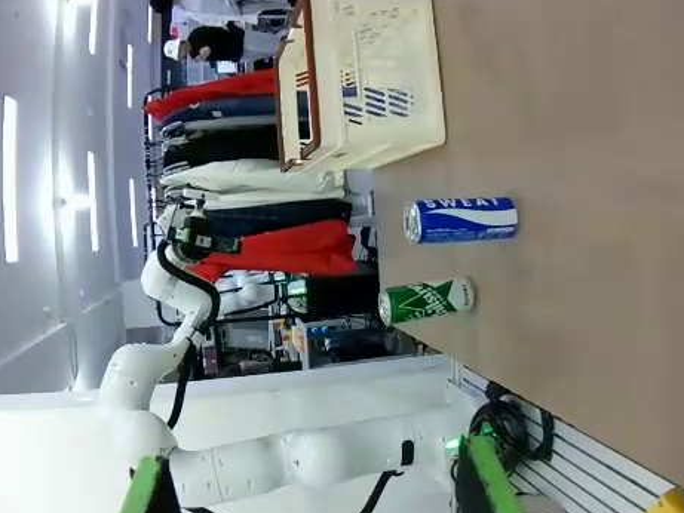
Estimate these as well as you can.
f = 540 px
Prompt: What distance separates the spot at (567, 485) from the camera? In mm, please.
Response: 749 mm

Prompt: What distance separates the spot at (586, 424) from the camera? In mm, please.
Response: 511 mm

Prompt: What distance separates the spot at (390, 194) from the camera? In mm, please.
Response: 1074 mm

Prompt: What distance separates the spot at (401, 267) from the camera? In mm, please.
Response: 1052 mm

